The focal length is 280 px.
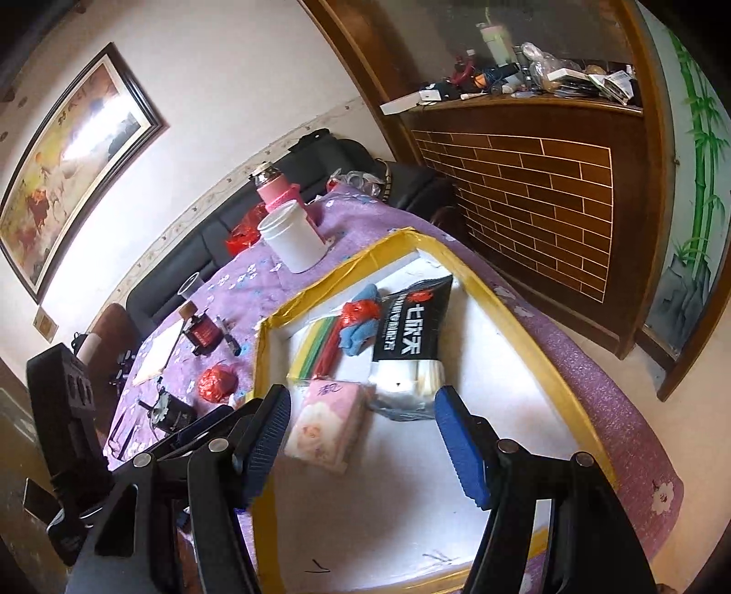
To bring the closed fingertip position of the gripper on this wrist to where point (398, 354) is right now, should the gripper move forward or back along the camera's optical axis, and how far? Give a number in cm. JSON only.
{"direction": "forward", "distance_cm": 8.1}

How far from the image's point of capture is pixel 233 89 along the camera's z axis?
3.848 feet

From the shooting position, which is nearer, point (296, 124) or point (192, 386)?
point (192, 386)

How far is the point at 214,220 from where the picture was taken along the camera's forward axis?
1425 mm

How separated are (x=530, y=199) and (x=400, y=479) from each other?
881 mm

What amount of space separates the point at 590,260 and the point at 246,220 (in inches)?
58.39

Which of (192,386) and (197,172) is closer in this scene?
(192,386)

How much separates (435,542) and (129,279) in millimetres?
2247

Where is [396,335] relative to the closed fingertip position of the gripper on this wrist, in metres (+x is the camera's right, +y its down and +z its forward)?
(0.027, -0.021, 0.090)

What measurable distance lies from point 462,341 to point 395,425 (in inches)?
3.55

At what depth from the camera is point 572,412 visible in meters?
0.12

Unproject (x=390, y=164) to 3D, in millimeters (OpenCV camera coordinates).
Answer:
(155, -799, 1332)

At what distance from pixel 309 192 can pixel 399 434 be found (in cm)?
152.8

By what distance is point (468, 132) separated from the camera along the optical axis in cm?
74.3

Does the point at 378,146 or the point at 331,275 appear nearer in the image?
the point at 331,275

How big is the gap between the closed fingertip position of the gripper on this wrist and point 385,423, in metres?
0.10

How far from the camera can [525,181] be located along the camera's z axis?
68.0 cm

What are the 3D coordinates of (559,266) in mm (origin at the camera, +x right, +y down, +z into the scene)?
(682, -169, 780)

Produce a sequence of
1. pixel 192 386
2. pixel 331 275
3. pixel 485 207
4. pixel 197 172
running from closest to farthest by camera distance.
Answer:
pixel 331 275
pixel 192 386
pixel 485 207
pixel 197 172

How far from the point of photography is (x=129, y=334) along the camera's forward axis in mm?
1463

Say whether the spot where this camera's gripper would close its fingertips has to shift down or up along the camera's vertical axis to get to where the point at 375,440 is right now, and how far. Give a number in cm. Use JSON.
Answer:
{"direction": "down", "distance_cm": 6.4}

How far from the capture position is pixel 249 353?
397 millimetres

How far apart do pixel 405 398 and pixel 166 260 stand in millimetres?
1836

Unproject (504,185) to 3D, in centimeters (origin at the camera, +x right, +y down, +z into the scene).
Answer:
(48.1, -43.5, 78.0)

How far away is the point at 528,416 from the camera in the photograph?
0.520 ft

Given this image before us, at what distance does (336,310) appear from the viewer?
346 millimetres

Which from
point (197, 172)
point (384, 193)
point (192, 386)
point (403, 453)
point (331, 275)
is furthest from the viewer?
point (197, 172)
